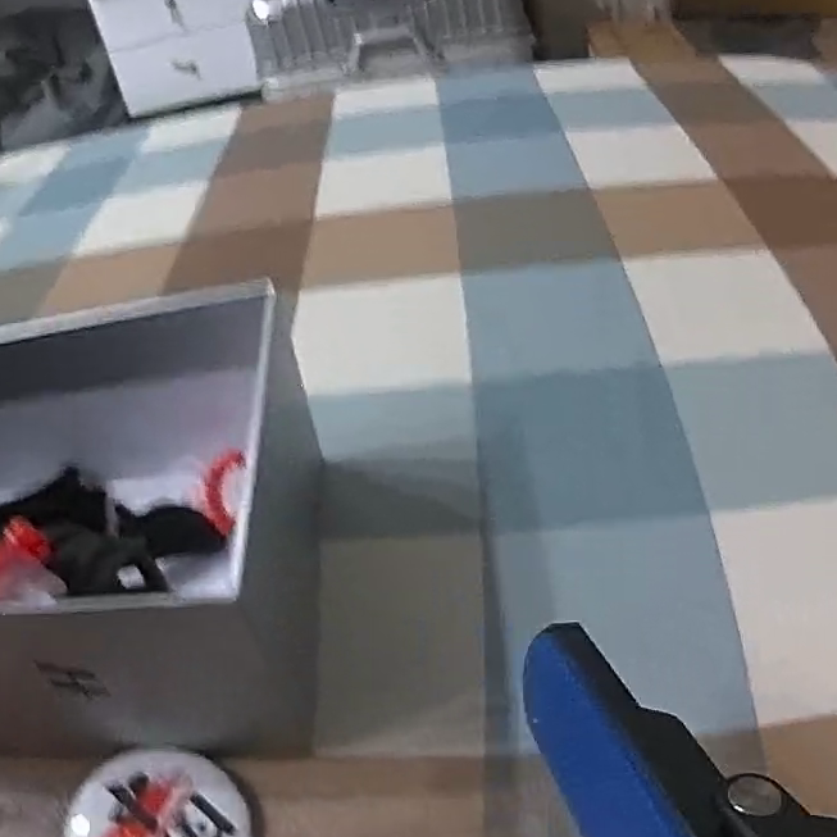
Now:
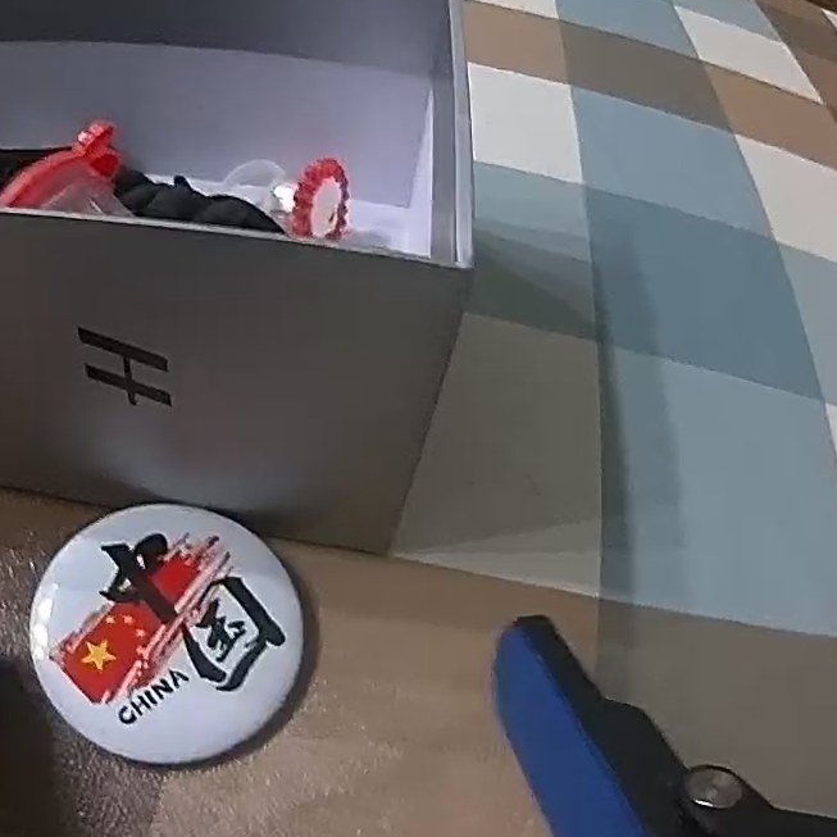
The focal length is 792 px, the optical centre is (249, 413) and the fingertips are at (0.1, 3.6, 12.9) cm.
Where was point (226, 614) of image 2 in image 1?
[192, 819]
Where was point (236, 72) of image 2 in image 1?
[151, 394]
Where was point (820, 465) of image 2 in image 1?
[706, 576]
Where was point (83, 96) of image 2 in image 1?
[50, 437]
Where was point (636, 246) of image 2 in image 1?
[521, 428]
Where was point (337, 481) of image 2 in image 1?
[252, 717]
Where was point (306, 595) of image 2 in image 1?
[252, 795]
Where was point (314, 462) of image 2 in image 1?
[229, 710]
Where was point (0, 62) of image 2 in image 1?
out of view
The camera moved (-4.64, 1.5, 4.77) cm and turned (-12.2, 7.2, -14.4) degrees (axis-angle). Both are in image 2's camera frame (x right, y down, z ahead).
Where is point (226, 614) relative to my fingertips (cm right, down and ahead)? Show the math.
Same point in image 1: (192, 819)
Lens distortion: too large to triangulate
Estimated depth ≈ 12.0 cm
Right of the camera = (x - centre x) · depth / focal length = (226 - 249) · 12.0 / 792 = -0.3 cm
Down from the camera = (y - centre y) · depth / focal length = (614 - 413) · 12.0 / 792 = 3.0 cm
From the fingertips = (right, down, depth) - fingertips = (-0.3, 3.0, 12.0) - (0.1, 3.6, 12.9) = (-0.4, -0.6, -0.9) cm
Between the fingers? yes
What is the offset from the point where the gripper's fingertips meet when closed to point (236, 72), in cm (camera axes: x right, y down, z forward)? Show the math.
Same point in image 1: (151, 394)
Lens distortion: large, but it mostly cancels out here
With the camera's turn undone = (151, 394) rotated by (12.2, -7.2, 14.4) degrees = (74, 182)
Shift in x = 74 - 236 = -162 px
Pixels from centre = 74 - 249 = -175 px
Depth = (focal length · move right - pixels from centre · move ahead) / shift = (792 · (-4.64) - (-175) · 4.77) / (-162) = (-3674.88 - (-834.75)) / (-162) = -2840.13 / (-162) = 17.5 cm
Right of the camera ≈ -0.3 cm
Down from the camera ≈ -8.1 cm
From the fingertips = (right, down, depth) - fingertips = (-0.3, -8.1, 17.5) - (0.1, 3.6, 12.9) = (-0.4, -11.7, 4.6) cm
Between the fingers? no
